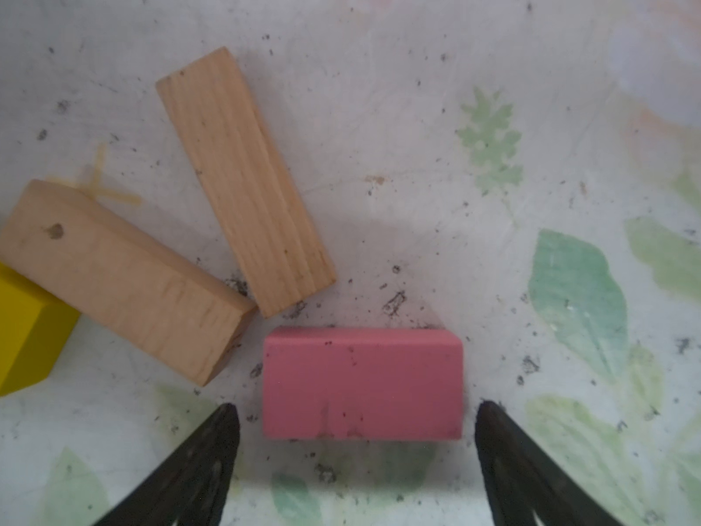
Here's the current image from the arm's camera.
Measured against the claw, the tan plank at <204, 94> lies left.
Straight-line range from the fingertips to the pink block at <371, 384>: 0.6 in.
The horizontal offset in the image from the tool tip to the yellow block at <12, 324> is 4.0 in to the left.
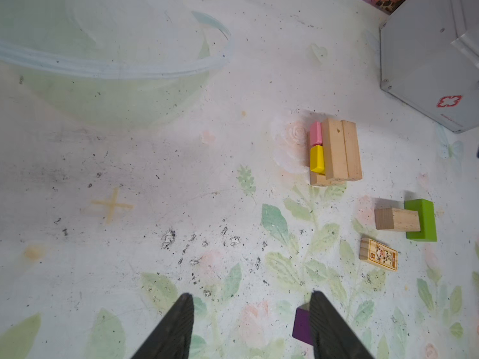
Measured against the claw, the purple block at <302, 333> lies right.
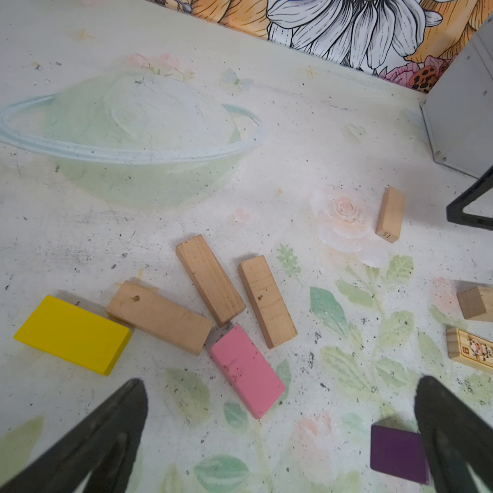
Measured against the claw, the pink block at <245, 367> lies left.
